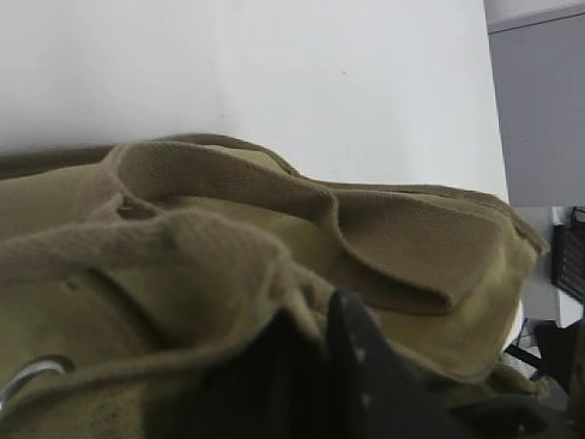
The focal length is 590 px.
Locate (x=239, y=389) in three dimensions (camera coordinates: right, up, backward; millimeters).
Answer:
(-7, -23, -83)

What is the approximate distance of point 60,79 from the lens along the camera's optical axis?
0.910 feet

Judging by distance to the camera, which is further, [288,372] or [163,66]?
[163,66]

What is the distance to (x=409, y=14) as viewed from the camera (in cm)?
52.9

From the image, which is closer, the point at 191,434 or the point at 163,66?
the point at 191,434

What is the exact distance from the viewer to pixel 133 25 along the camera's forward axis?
0.307 meters

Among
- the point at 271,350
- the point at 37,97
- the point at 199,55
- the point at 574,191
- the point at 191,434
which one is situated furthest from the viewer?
the point at 574,191

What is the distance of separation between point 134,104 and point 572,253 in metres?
1.327

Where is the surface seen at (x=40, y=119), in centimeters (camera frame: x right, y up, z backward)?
(-11.6, 4.6, -27.1)

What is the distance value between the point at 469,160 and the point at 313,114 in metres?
0.274

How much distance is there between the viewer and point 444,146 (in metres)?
0.586

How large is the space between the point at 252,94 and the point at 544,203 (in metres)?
1.015

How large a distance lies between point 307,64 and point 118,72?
0.159m

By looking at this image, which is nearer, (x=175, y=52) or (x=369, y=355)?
(x=369, y=355)

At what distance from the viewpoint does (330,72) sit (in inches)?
17.24

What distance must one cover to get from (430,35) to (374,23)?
10.2 centimetres

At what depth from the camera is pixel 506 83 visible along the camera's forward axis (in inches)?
43.56

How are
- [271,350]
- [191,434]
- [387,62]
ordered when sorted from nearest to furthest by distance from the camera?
[191,434] → [271,350] → [387,62]

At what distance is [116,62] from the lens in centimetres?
30.0

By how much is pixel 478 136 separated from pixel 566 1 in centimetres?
23.0

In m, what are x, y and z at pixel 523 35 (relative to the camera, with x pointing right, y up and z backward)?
(0.416, 0.331, -1.043)

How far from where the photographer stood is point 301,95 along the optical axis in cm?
41.3

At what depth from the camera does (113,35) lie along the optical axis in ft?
0.978
